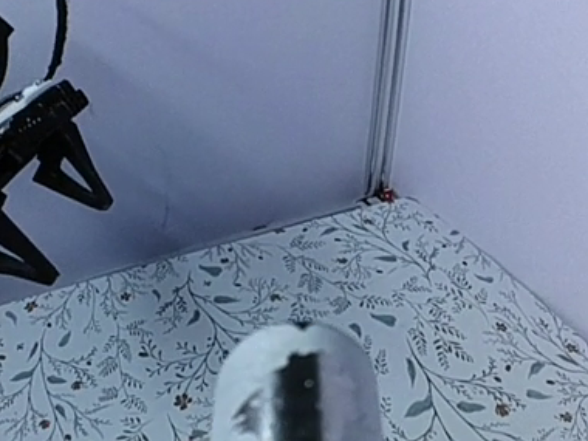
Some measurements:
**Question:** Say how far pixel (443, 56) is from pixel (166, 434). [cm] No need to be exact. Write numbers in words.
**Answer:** Fifty-nine centimetres

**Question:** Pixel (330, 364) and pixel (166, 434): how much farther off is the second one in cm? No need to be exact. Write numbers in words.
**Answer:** Thirty-seven centimetres

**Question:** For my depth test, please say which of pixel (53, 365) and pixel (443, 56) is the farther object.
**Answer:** Pixel (443, 56)

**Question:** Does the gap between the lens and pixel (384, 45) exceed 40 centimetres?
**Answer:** Yes

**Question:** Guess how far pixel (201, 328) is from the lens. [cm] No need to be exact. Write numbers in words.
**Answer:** Fifty-seven centimetres

